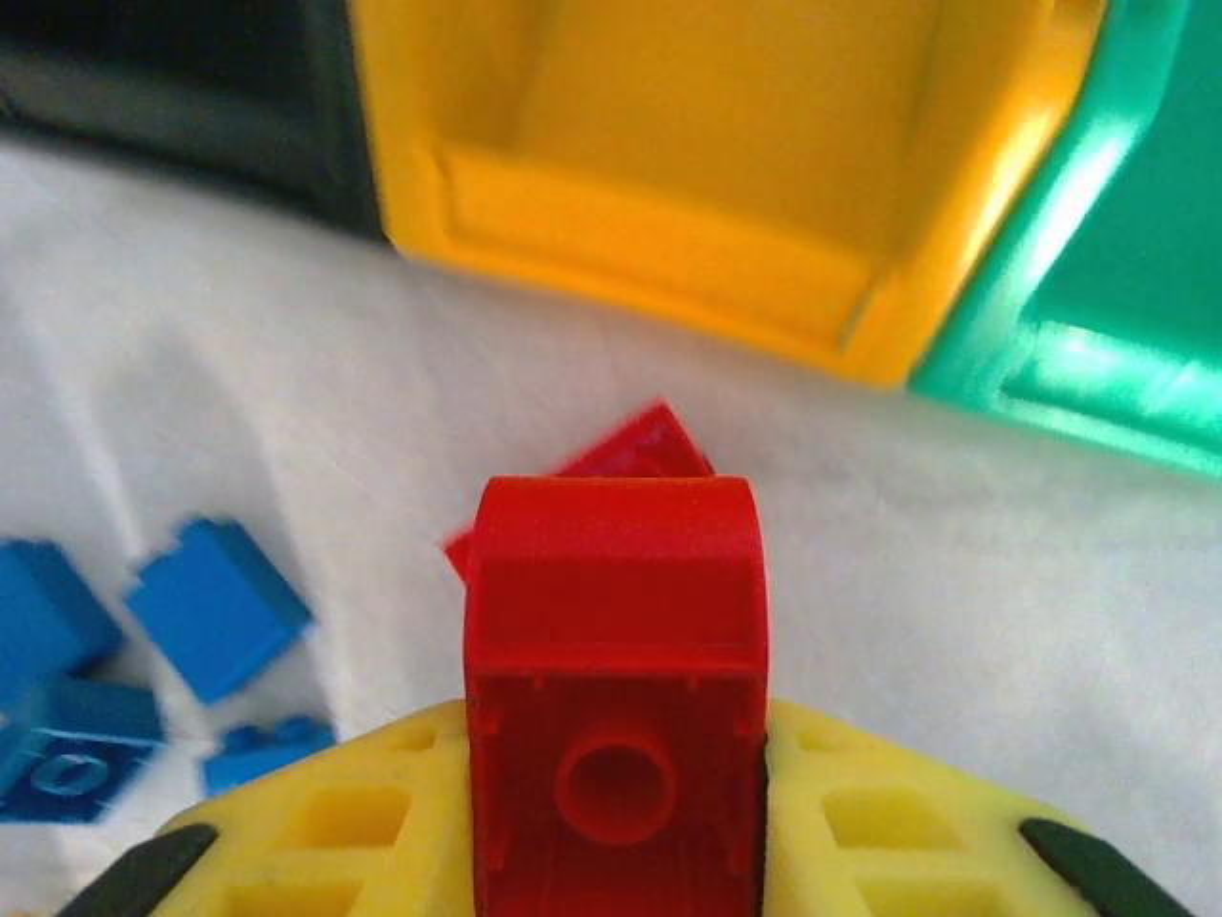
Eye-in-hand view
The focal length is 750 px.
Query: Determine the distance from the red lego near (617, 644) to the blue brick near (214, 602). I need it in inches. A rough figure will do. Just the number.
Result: 6
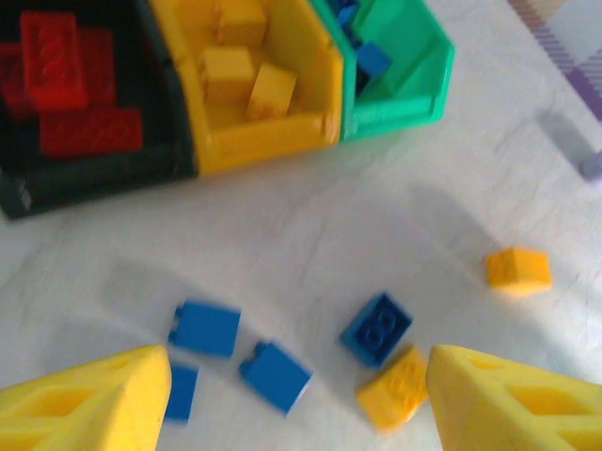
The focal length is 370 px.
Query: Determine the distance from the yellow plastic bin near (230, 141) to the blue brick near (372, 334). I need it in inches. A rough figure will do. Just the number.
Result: 7
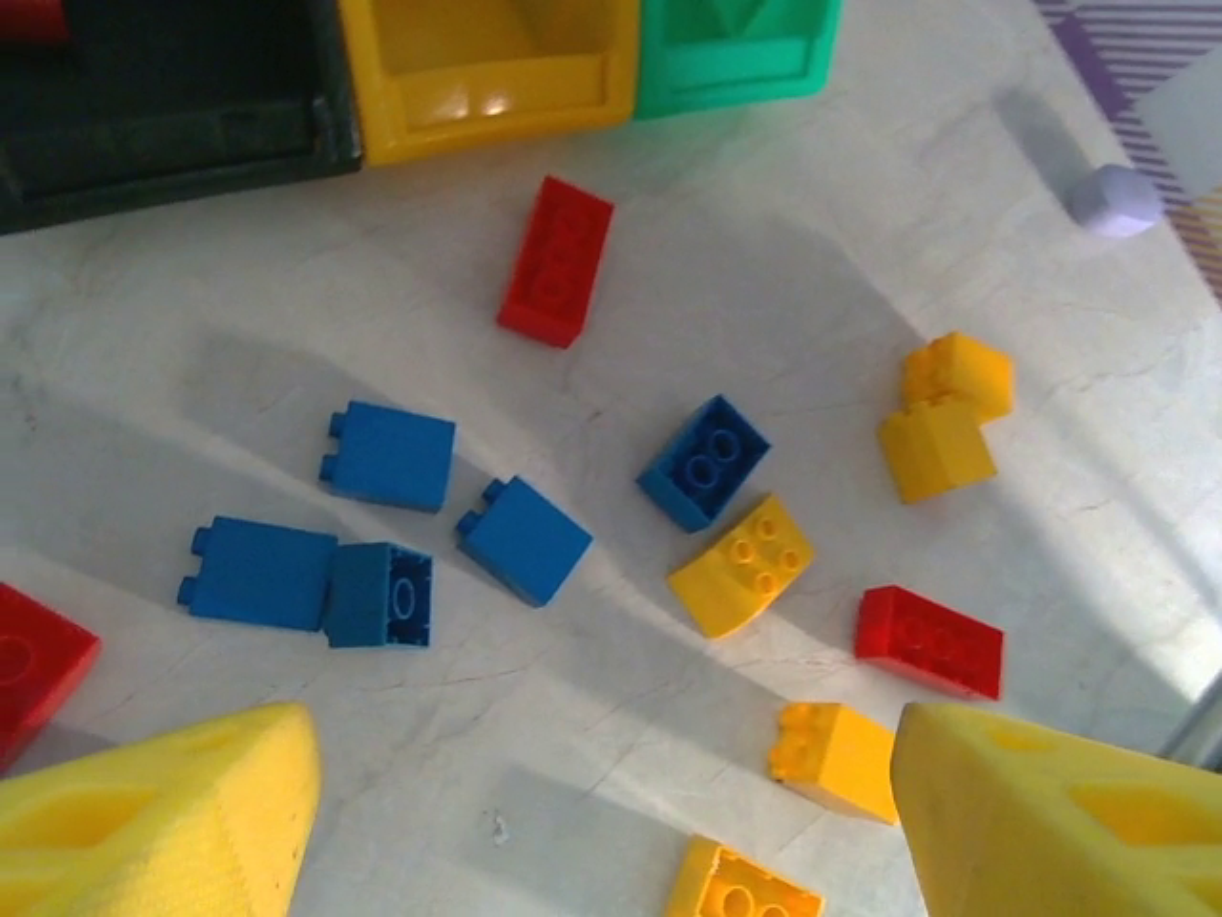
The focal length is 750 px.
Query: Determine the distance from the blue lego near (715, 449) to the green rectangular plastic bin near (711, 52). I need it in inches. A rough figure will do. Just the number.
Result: 7
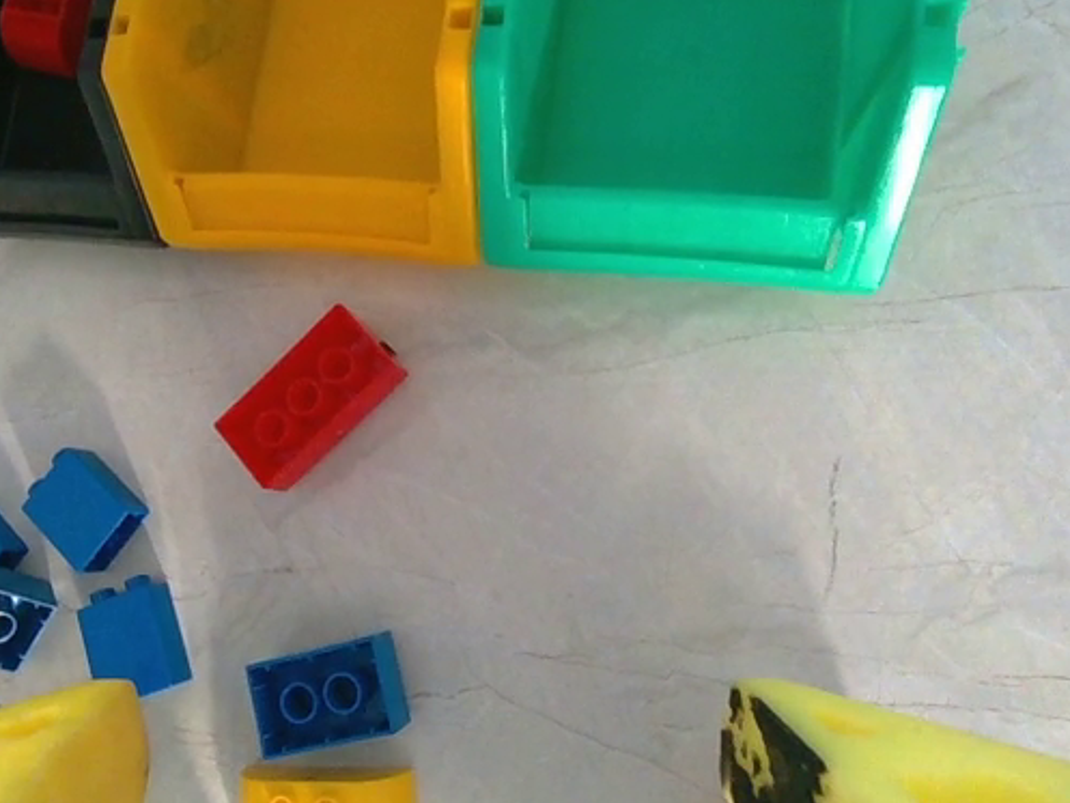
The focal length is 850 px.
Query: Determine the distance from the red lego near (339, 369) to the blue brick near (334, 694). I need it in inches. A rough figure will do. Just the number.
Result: 4
